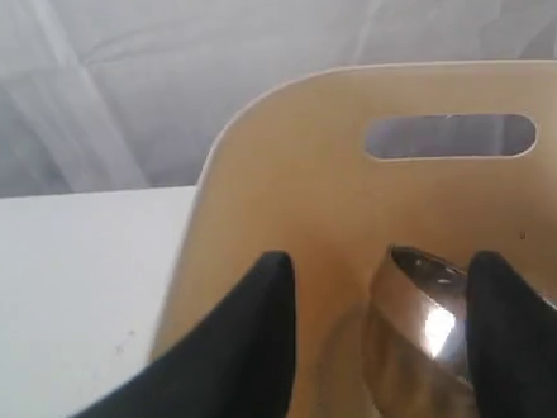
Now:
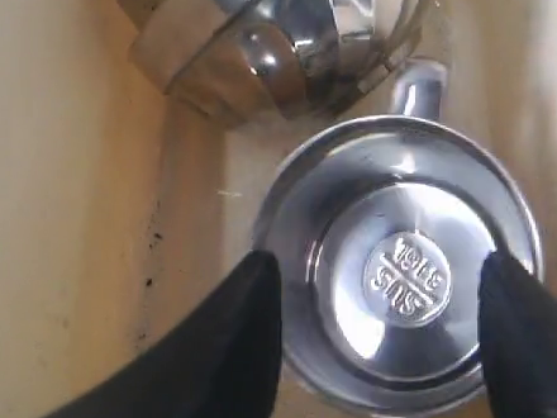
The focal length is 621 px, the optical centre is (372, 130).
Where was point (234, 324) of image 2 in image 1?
on the gripper
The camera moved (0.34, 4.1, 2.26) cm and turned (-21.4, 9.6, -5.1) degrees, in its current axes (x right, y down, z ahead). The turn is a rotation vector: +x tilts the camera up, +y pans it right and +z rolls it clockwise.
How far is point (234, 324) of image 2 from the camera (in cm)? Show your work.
In image 1: it moves with the camera, so can't triangulate
Estimated depth ≈ 9.8 cm
